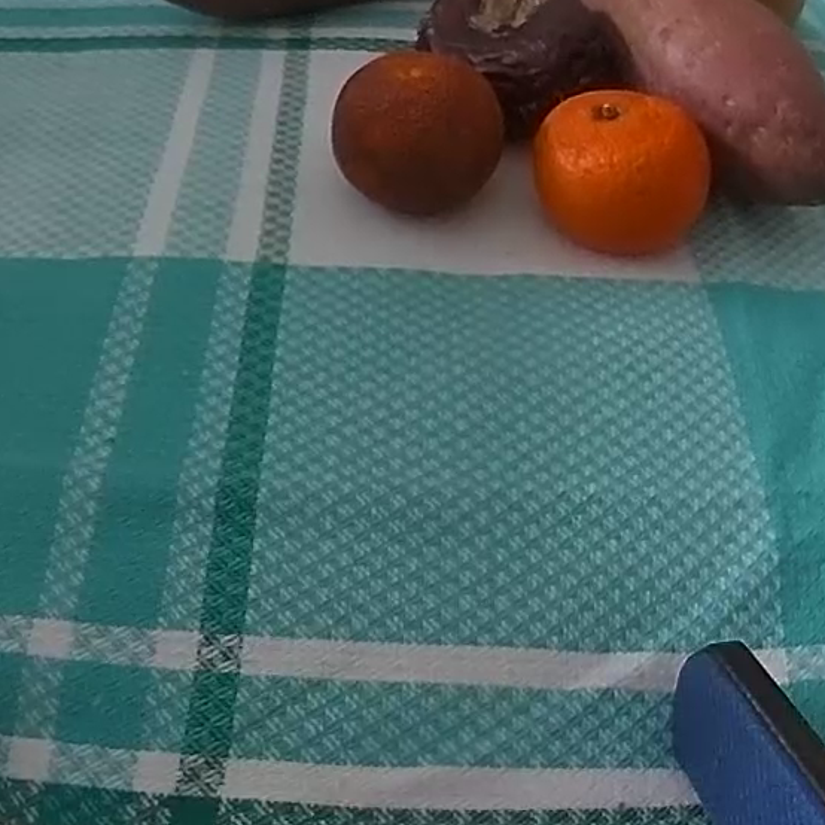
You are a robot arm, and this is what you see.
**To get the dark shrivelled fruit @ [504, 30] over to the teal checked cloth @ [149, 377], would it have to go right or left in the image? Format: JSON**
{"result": "left"}

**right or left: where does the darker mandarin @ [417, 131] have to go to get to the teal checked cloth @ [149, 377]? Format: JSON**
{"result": "left"}

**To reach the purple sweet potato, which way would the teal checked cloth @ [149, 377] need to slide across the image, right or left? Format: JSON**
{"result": "right"}

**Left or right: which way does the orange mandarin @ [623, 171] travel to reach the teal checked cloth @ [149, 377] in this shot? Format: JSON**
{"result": "left"}

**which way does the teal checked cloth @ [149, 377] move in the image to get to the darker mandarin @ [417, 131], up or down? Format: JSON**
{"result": "up"}

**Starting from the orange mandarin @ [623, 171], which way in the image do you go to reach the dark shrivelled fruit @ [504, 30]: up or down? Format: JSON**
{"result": "up"}

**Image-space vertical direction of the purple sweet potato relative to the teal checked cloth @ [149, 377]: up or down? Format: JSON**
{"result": "up"}

